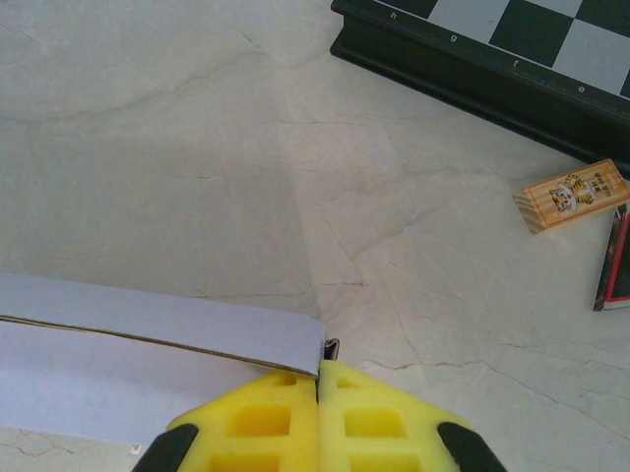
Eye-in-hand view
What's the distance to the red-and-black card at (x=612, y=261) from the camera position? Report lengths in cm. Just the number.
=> 23.0
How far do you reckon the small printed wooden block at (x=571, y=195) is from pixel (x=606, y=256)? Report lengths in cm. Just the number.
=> 4.4
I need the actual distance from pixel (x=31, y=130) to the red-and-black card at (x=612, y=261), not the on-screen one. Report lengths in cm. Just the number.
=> 39.6
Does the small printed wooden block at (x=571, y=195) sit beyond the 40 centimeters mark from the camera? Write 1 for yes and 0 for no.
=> 0
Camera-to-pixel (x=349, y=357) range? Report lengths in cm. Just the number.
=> 22.7
